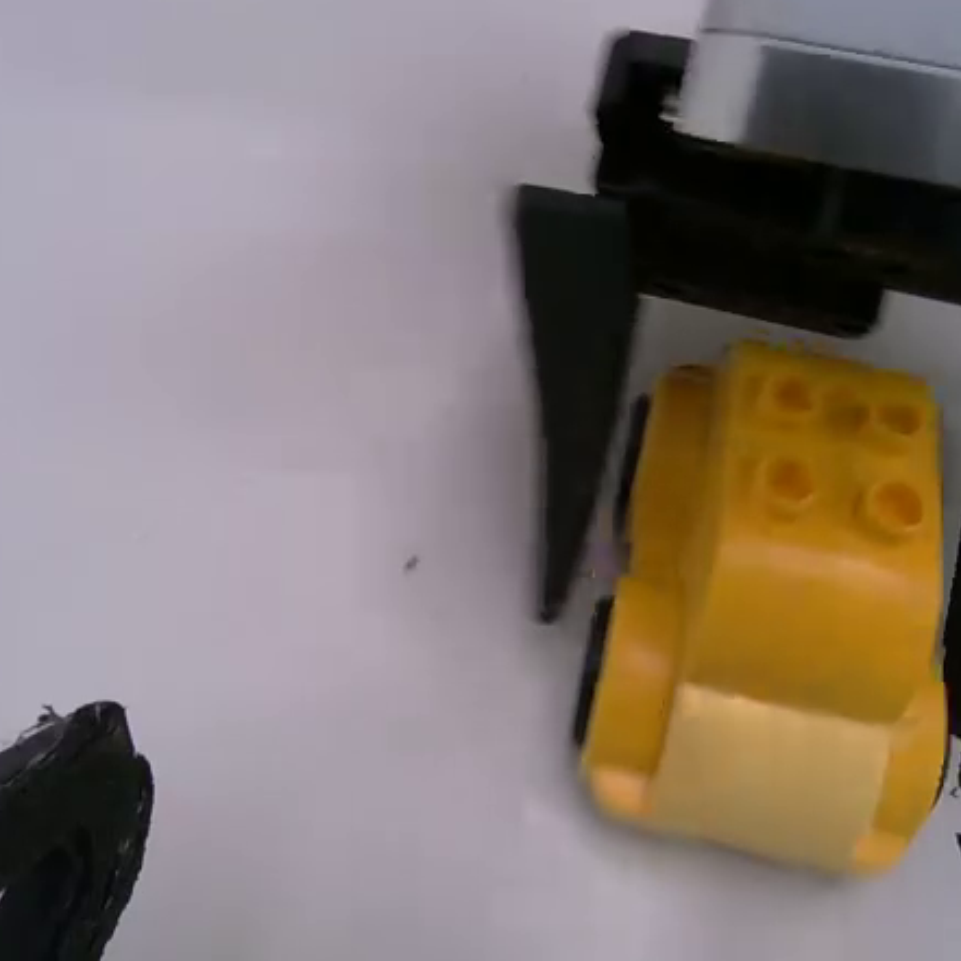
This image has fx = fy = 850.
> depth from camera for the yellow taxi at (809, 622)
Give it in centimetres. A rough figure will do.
12 centimetres
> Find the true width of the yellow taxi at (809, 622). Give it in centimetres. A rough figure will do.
5 centimetres
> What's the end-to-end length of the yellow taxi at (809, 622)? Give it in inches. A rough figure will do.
3 inches
